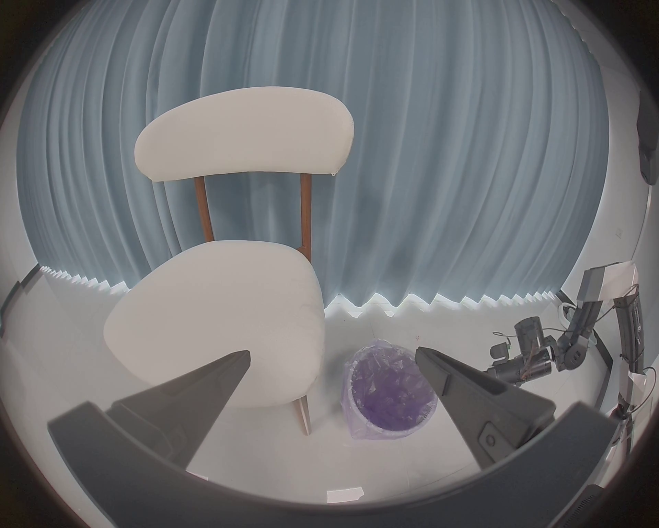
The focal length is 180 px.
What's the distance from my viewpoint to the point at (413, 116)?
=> 0.442 meters.
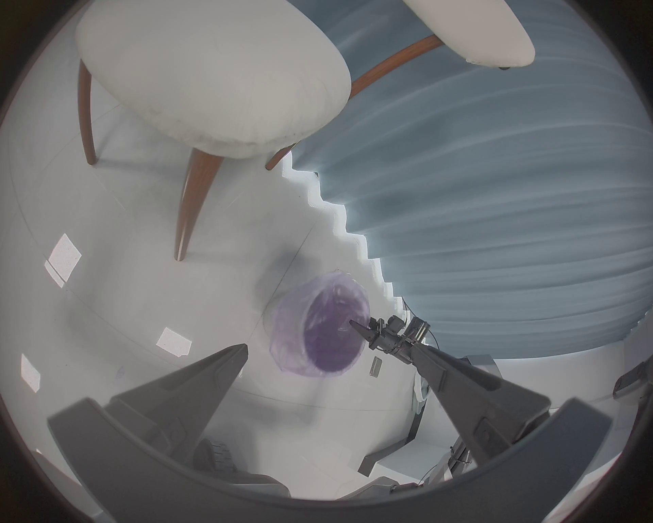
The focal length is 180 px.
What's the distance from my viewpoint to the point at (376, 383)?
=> 0.948 meters.
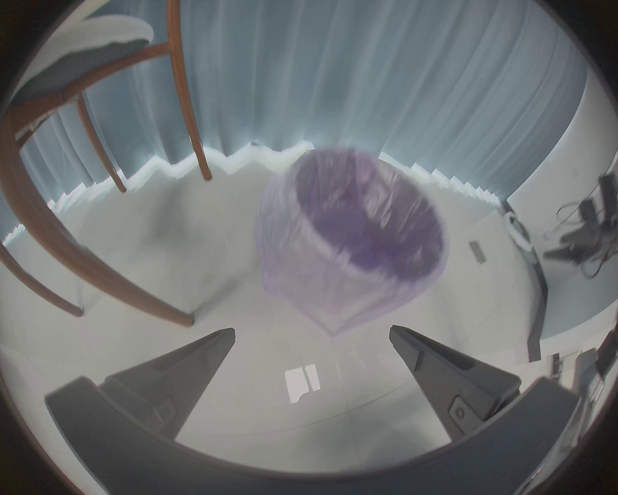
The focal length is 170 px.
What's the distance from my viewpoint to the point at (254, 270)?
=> 0.400 meters.
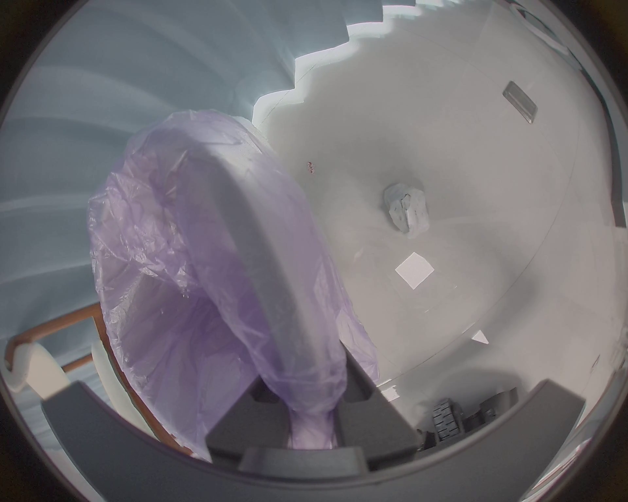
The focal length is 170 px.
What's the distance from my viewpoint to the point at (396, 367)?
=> 0.385 meters.
